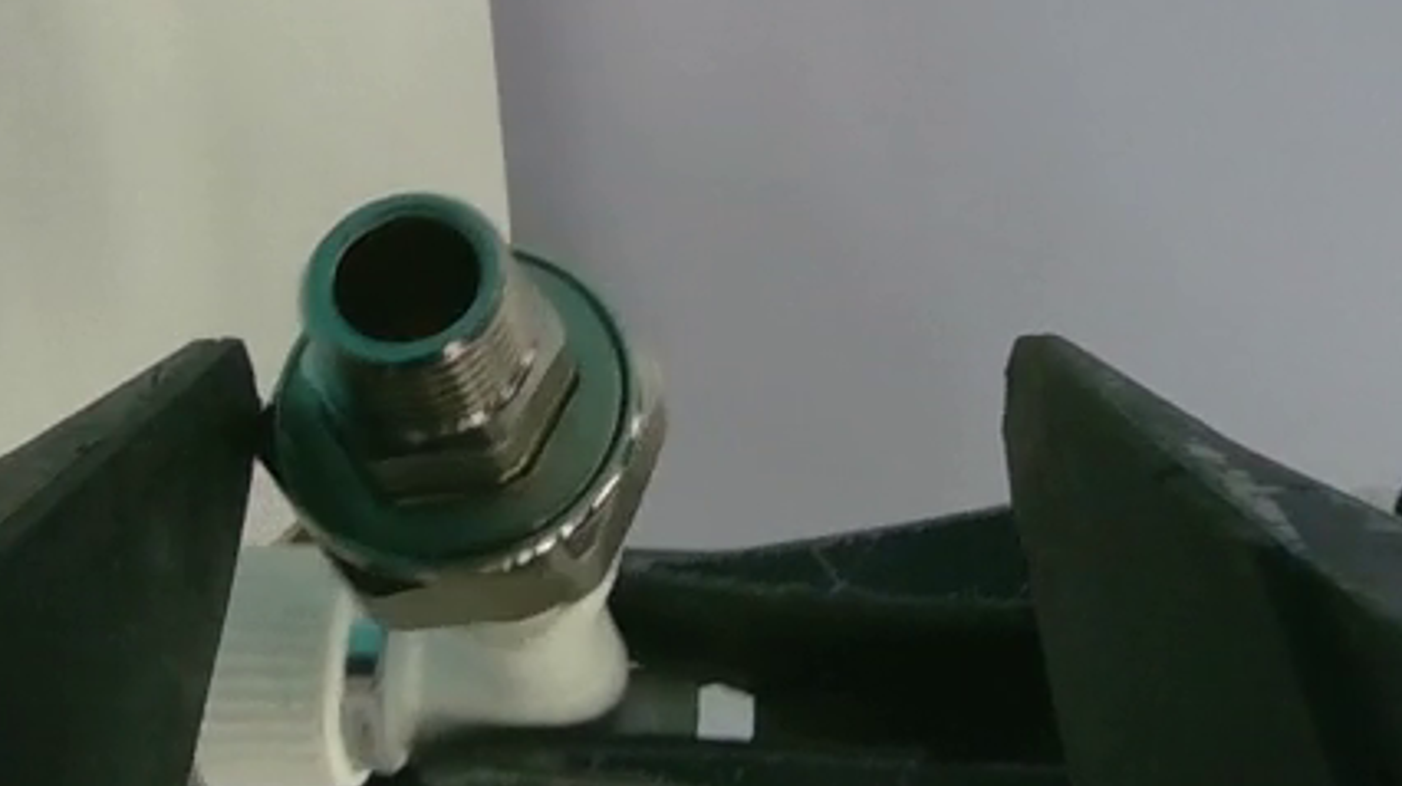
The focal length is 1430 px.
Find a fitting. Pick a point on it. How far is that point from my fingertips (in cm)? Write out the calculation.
Where the fingertips would meet: pixel (629, 360), depth ≈ 14.9 cm
Fitting: pixel (465, 448), depth ≈ 13.4 cm
Forward = object depth − fingertip depth = 13.4 − 14.9 = -1.5 cm
Right of the fingertips ≈ -1.5 cm
Down from the fingertips ≈ 0.6 cm
Distance = √(forward² + right² + down²) = √((-1.5)² + (-1.5)² + 0.6²) = 2.2 cm
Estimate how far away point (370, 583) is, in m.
0.14
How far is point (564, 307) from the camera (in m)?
0.14
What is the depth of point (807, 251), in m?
0.80
